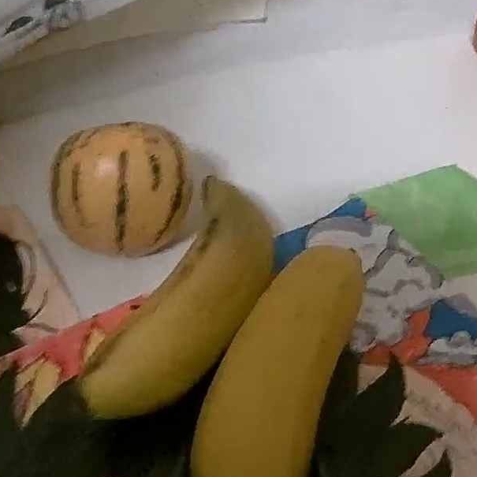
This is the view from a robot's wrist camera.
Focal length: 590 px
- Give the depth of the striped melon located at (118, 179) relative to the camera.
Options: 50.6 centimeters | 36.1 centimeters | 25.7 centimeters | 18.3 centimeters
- 18.3 centimeters
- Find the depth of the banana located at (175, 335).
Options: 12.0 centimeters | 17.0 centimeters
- 17.0 centimeters
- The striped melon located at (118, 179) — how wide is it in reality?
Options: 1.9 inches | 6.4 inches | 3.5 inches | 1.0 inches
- 1.9 inches
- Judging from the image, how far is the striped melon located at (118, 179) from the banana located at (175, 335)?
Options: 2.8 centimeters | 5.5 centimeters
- 5.5 centimeters
